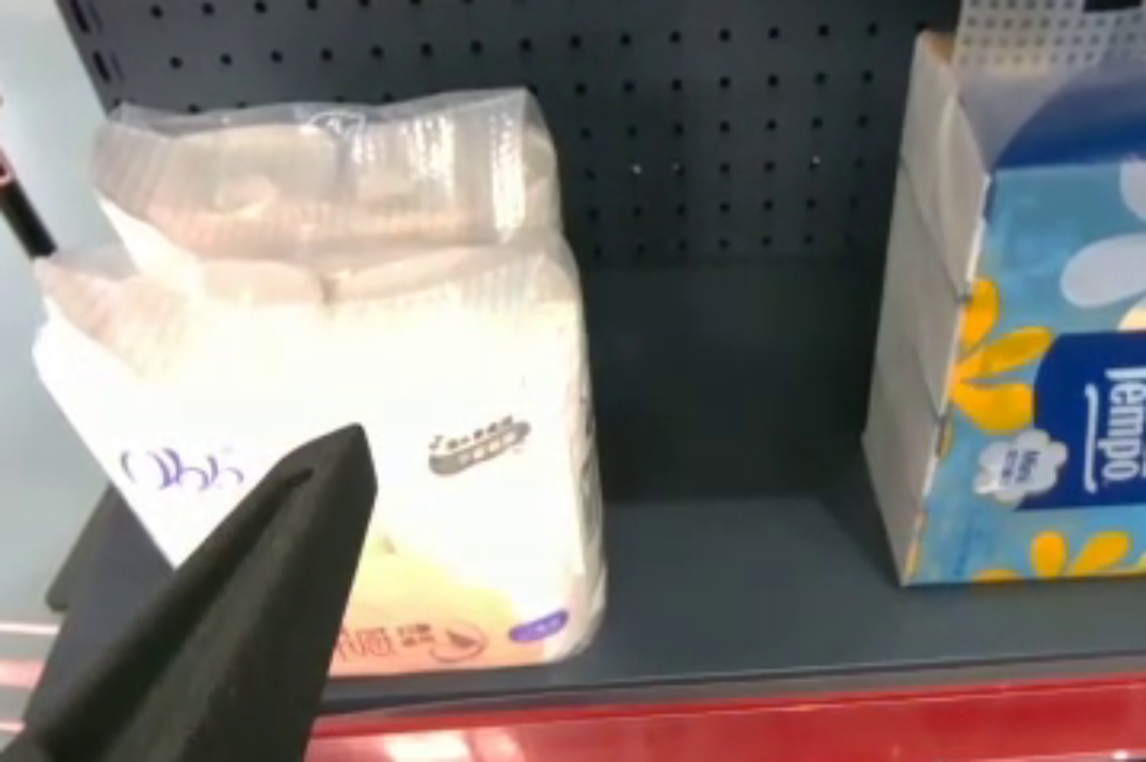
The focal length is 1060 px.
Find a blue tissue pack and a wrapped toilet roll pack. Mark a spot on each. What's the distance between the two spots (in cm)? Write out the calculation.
Blue tissue pack: at (1141, 340), depth ≈ 33.0 cm
Wrapped toilet roll pack: at (360, 340), depth ≈ 30.6 cm
Gap in the image plane ≈ 23.7 cm
Depth gap = 33.0 - 30.6 = 2.4 cm
Distance = √(gap in the image plane² + depth gap²) = √(23.7² + 2.4²) = 23.8 cm
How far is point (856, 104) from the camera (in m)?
0.51
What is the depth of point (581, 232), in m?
0.55
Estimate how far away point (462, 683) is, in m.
0.39
